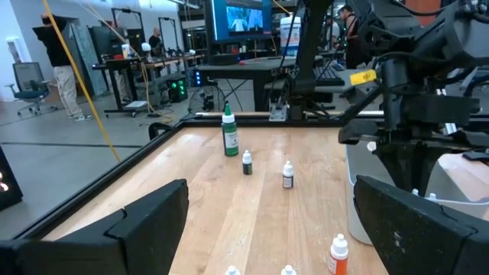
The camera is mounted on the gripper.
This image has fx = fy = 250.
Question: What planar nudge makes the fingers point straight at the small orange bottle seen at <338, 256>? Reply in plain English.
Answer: The gripper is lined up with the small orange bottle seen at <338, 256> once it moves 0.087 m to the right and 0.149 m down.

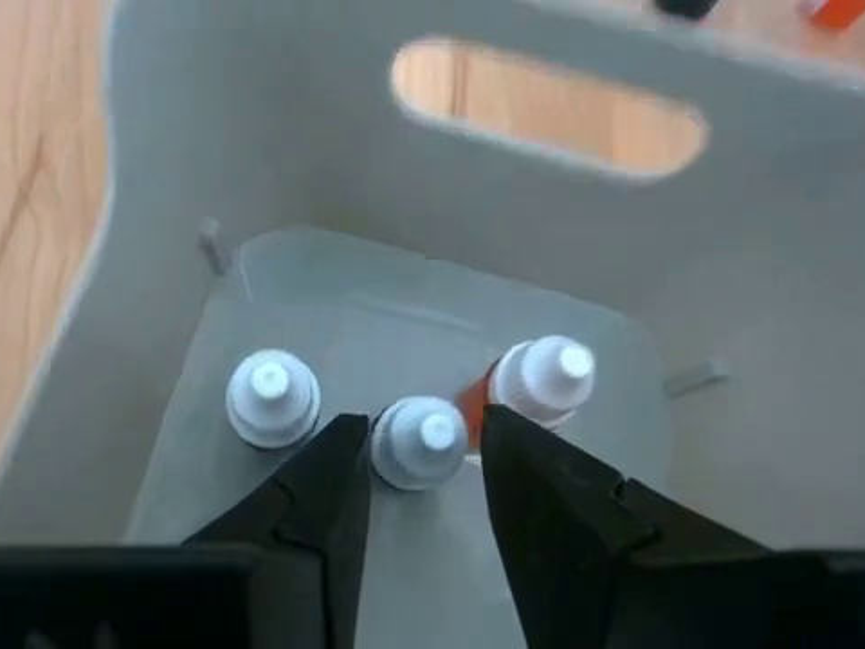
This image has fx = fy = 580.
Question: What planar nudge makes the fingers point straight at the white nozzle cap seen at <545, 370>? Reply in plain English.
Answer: The gripper is lined up with the white nozzle cap seen at <545, 370> once it moves 0.020 m to the right and 0.014 m up.

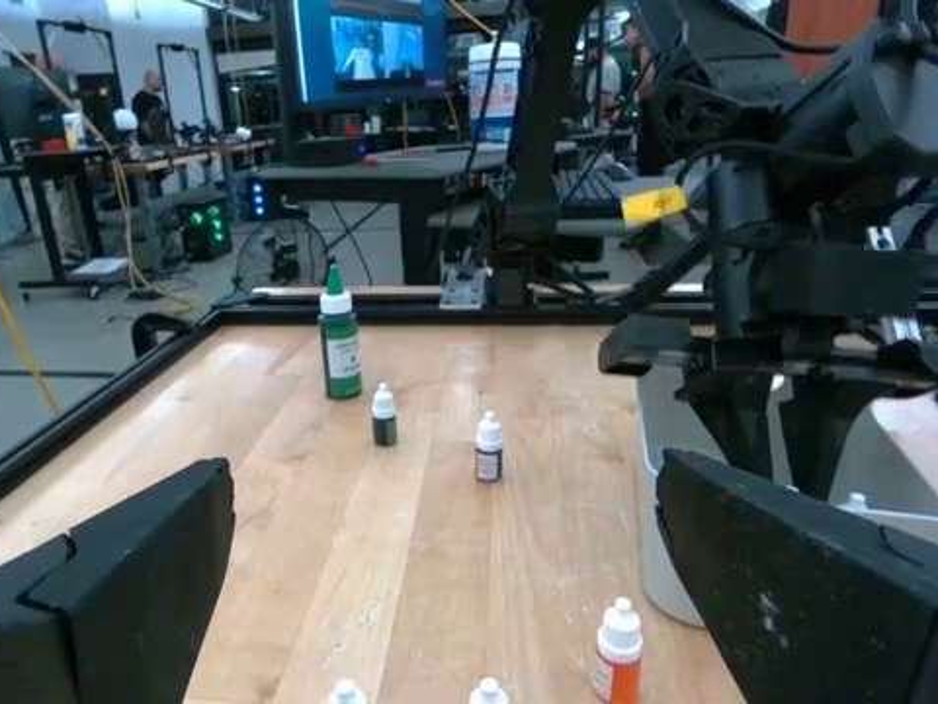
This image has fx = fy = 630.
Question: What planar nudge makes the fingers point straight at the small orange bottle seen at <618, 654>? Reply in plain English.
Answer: The gripper is lined up with the small orange bottle seen at <618, 654> once it moves 0.087 m to the right and 0.148 m down.

